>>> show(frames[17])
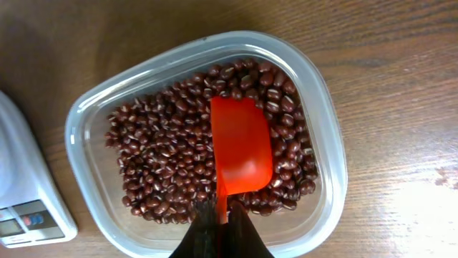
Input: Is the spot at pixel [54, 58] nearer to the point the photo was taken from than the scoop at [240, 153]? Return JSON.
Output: {"answer": false}
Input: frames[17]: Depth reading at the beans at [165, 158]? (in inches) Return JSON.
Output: {"answer_in": 6.2}
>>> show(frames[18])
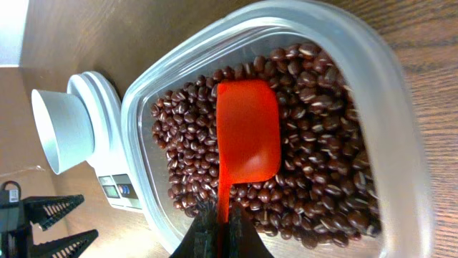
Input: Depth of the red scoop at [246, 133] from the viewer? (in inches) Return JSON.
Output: {"answer_in": 4.0}
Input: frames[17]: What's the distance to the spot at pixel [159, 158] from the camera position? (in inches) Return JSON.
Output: {"answer_in": 6.2}
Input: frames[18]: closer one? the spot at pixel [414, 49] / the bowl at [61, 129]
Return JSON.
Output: {"answer": "spot at pixel [414, 49]"}
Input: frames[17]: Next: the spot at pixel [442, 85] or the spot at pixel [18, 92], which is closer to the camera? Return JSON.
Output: {"answer": "spot at pixel [442, 85]"}
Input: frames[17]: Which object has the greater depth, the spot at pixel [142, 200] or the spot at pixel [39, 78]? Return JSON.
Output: {"answer": "spot at pixel [39, 78]"}
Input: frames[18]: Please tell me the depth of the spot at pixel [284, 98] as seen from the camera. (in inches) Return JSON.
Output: {"answer_in": 4.1}
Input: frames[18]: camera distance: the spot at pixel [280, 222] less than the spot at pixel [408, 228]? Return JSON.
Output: {"answer": false}
